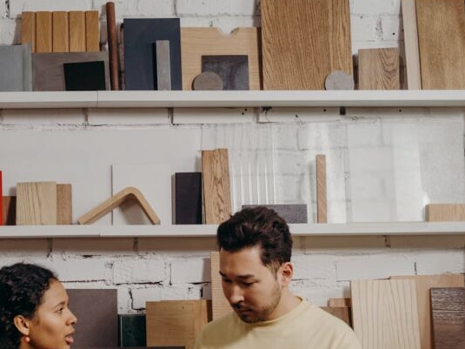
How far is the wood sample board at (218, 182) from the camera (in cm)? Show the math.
Endpoints: (213, 149), (218, 224)
Physical span ≈ 25.0 cm
Span in the image = √((218 − 213)² + (224 − 149)²) = 75 px
Focal length ≈ 720 px
Depth = focal length × physical span / span in the image = 720 × 25.0 / 75 = 240.0 cm
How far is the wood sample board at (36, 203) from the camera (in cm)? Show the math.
Endpoints: (36, 181), (36, 225)
Physical span ≈ 14.5 cm
Span in the image = 225 − 181 = 44 px
Depth = focal length × physical span / span in the image = 720 × 14.5 / 44 = 237.3 cm
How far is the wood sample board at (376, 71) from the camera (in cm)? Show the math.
Endpoints: (357, 68), (400, 68)
Physical span ≈ 14.4 cm
Span in the image = 400 − 357 = 43 px
Depth = focal length × physical span / span in the image = 720 × 14.4 / 43 = 241.1 cm
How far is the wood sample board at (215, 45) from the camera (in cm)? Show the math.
Endpoints: (181, 58), (259, 58)
Physical span ≈ 26.4 cm
Span in the image = 259 − 181 = 78 px
Depth = focal length × physical span / span in the image = 720 × 26.4 / 78 = 243.7 cm
